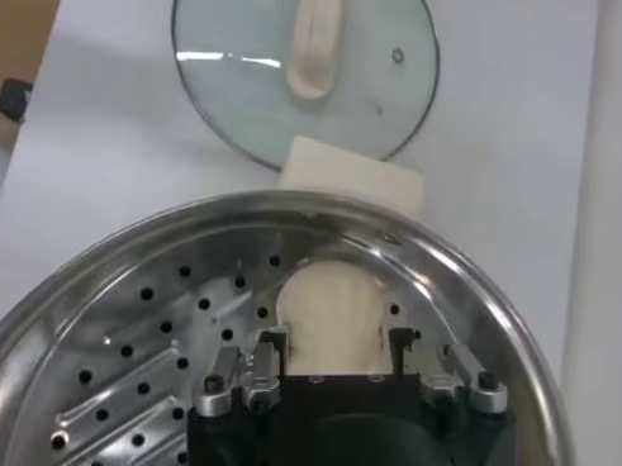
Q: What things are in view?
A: A metal steamer tray with holes, a pale bun-like object, a glass lid, a cream-coloured block or handle, a white surface and a black gripper.
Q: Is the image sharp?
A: No, slightly soft and low-resolution.
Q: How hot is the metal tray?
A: The photo can't show the metal tray's temperature, so I can't tell.
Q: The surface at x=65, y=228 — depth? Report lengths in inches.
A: 15.0 in
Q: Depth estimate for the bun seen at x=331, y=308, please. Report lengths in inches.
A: 9.4 in
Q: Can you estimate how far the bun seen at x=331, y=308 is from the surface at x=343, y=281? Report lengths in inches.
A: 0.7 in
